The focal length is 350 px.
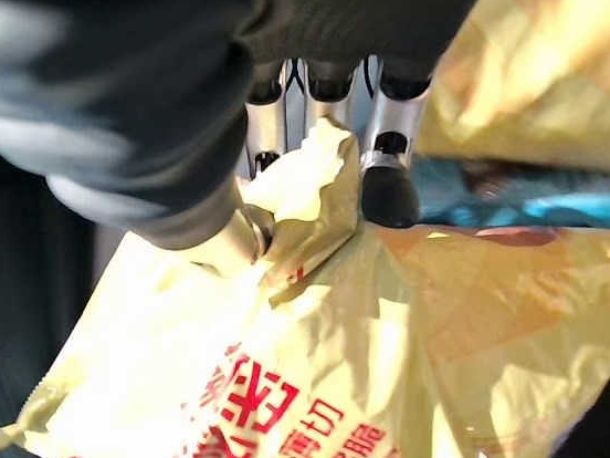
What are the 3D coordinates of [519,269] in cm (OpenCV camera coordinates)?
(9.1, 1.8, 15.8)

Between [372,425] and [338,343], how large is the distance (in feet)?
0.087

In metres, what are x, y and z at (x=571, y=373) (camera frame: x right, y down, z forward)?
(0.103, 0.056, 0.143)

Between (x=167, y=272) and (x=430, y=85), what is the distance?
0.118 m

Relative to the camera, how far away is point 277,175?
5.14 inches

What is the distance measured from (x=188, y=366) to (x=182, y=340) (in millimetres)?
10

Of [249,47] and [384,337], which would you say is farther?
[384,337]

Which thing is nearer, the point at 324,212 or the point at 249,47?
the point at 249,47

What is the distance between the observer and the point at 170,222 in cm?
6.6

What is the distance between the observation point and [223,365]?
11.3cm

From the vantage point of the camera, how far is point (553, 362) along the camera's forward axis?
0.144 m

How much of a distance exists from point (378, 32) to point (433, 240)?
10.1 cm

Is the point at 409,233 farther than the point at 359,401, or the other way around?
the point at 409,233

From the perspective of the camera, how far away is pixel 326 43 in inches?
2.94

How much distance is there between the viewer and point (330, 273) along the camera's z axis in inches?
4.61

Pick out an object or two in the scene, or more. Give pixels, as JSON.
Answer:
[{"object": "yellow snack bag", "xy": [265, 412]}]

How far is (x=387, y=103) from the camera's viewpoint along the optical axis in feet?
0.403

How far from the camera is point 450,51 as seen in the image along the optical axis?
19.5 centimetres
